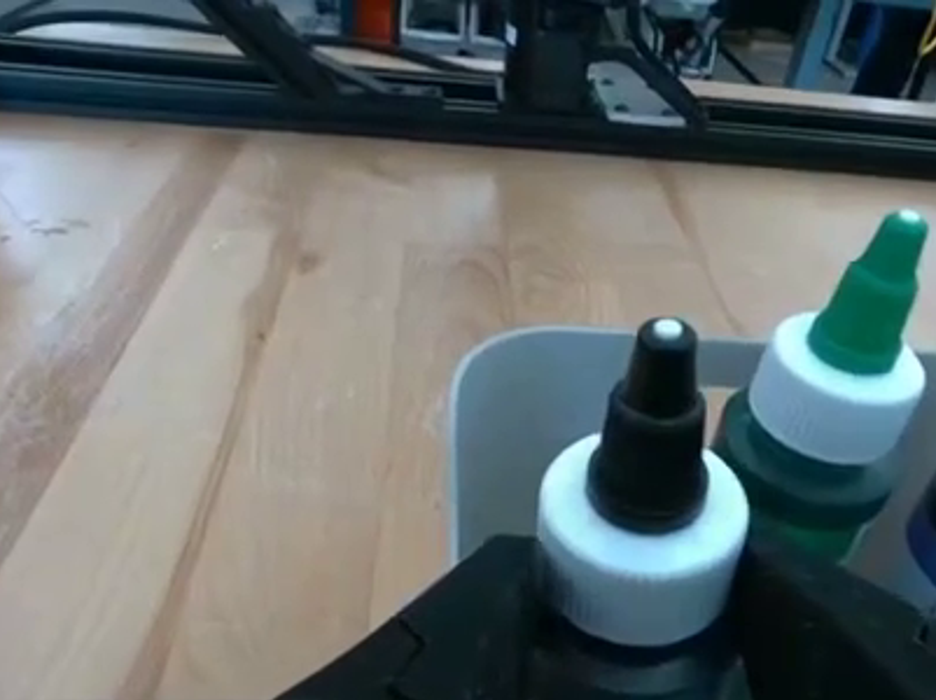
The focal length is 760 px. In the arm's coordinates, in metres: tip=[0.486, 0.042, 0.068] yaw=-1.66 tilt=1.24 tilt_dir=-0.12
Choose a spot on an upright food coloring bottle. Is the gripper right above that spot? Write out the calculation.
Upright food coloring bottle: at (633, 593)
Spot straight below the gripper: (634, 551)
Error right in the picture ≈ -0.003 m
Error up in the picture ≈ -0.017 m
Picture right, in the arm's axes = (cos(yaw), sin(yaw)) = (cos(-1.66), sin(-1.66)) = (-0.089, -0.996)
Picture up, in the arm's axes = (-sin(yaw), cos(yaw)) = (0.996, -0.089)
Move = error right × picture right + error up × picture up = -0.003 × (-0.089, -0.996) + (-0.017) × (0.996, -0.089) = (-0.017, 0.005) m
New position = tip + move = (0.486, 0.042) + (-0.017, 0.005) = (0.469, 0.047) m
Length of the move = √((-0.017)² + 0.005²) = 0.018 m
Lined up (within 0.02 m)? 0.018 < 0.02, so yes
